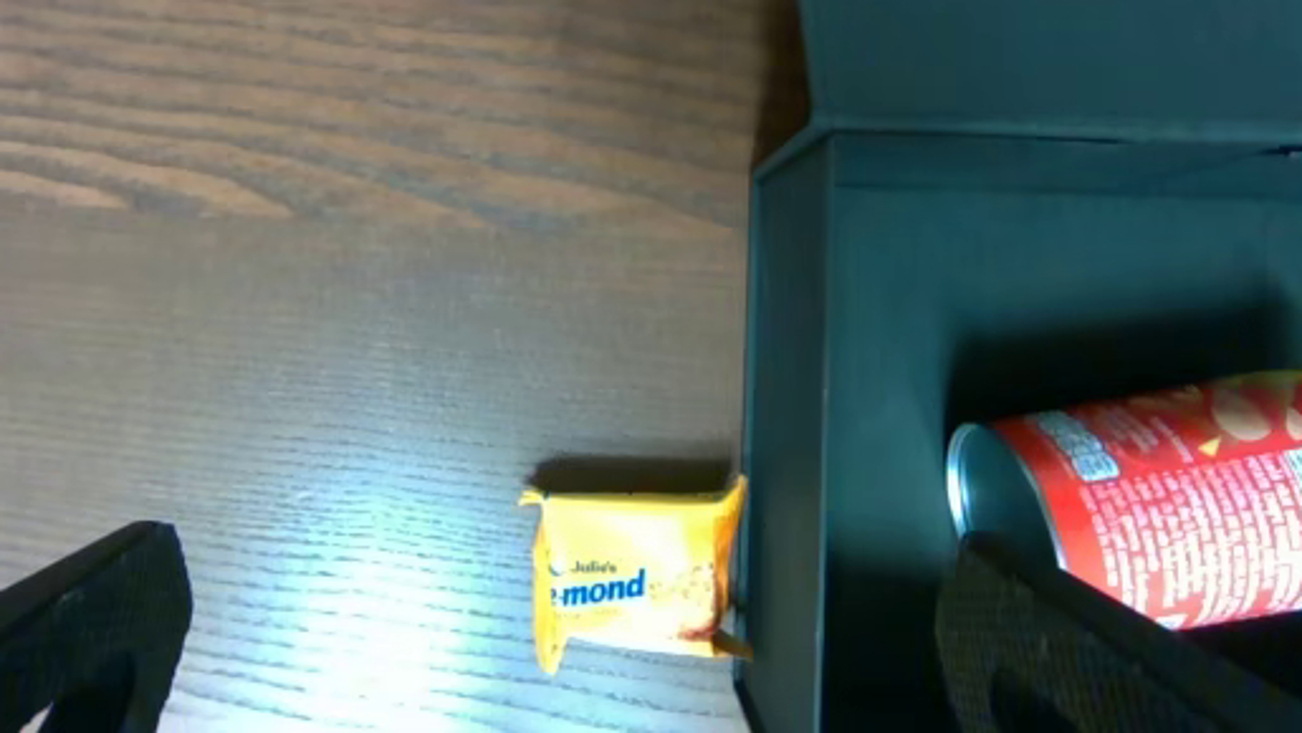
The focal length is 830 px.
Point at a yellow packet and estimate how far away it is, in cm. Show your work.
Position in the image: (633, 547)
Opposite edges: (534, 580), (726, 569)
Size in the image = √((726 − 534)² + (580 − 569)²) = 192 px
Physical size ≈ 6.2 cm
Depth = focal length × physical size ÷ size in the image = 830 × 6.2 ÷ 192 = 26.8 cm
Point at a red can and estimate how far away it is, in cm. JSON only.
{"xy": [1184, 489], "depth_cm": 21.6}
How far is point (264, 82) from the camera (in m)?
0.295
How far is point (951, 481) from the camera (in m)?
0.281
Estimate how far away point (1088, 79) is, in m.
0.212
